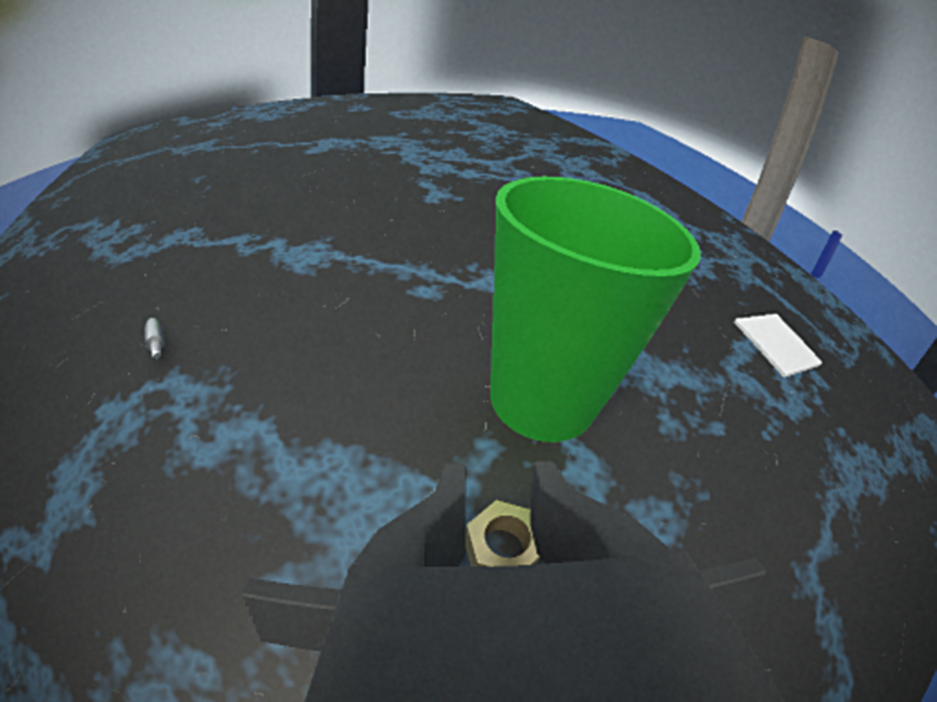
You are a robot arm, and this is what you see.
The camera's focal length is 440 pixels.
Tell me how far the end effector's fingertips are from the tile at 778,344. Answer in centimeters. 26.7 cm
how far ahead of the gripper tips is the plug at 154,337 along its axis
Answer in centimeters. 8.0 cm
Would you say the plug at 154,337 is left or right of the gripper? Left
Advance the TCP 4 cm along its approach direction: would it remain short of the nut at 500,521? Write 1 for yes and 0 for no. 0
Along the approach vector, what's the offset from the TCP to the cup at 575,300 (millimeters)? 15 mm
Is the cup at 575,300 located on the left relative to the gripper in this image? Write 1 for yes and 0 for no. 0
